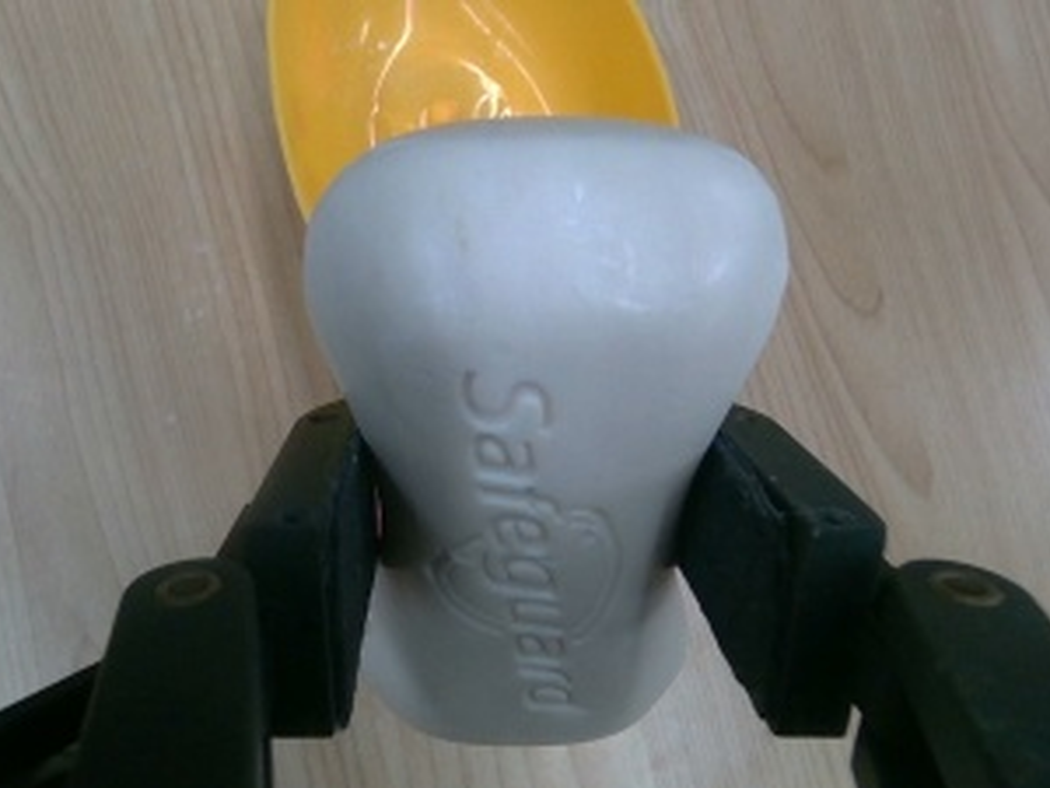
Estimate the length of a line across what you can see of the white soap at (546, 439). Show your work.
Actual span ~ 7.2 cm
Edges: (546, 120), (546, 740)
Apparent span = 740 - 120 = 620 px
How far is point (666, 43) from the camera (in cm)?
21.1
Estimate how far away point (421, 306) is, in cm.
7.1
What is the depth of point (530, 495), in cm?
8.0
